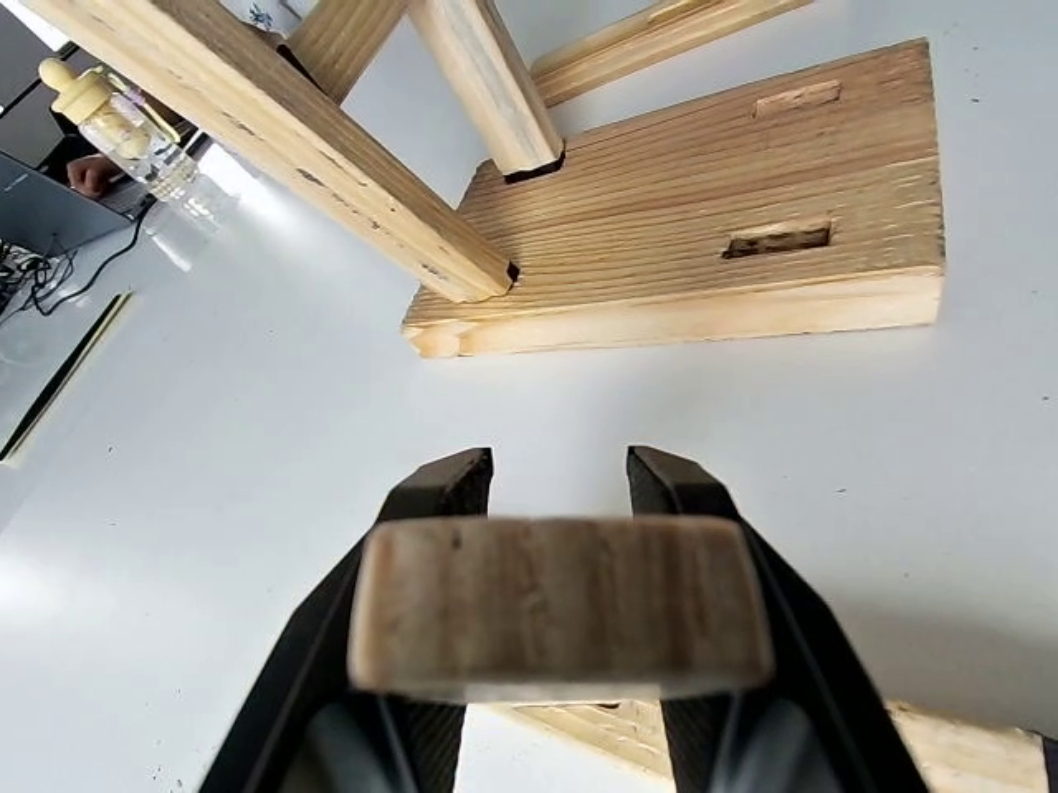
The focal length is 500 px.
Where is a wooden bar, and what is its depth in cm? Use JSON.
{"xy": [185, 50], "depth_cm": 14.0}
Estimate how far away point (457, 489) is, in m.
0.077
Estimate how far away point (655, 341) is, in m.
0.206
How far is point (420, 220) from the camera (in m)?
0.196
